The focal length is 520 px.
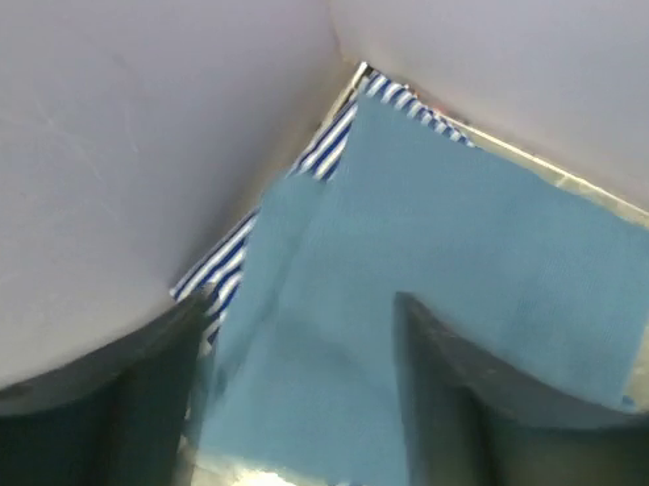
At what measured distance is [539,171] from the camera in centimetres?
30.8

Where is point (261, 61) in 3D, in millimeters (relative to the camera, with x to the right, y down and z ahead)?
(-34, -99, 278)

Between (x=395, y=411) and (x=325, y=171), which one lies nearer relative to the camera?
(x=395, y=411)

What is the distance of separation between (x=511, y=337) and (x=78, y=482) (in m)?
0.24

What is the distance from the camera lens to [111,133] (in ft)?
0.71

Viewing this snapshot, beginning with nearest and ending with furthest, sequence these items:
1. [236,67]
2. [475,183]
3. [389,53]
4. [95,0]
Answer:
[95,0] < [236,67] < [475,183] < [389,53]

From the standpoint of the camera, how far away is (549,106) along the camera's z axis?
0.26 m

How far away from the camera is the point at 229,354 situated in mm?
304

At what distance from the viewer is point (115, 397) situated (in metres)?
0.08

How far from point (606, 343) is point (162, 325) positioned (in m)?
0.24

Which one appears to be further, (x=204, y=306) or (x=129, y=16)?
(x=129, y=16)

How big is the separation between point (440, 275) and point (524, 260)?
0.04m

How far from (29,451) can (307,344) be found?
241 millimetres

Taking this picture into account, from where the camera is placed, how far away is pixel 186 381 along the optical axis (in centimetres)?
11.5

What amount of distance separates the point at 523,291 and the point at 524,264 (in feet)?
0.05

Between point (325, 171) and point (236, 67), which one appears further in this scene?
point (325, 171)

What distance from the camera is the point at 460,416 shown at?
7.7cm

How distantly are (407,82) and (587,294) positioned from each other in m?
0.17

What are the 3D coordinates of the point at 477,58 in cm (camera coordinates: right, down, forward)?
(7.8, -9.4, 26.2)

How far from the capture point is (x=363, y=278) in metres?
0.29

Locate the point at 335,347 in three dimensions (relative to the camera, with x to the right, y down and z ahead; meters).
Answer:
(0.006, 0.058, 0.290)

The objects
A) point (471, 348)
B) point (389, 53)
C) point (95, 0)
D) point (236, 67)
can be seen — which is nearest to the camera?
point (471, 348)

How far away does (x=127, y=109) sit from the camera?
0.22 m
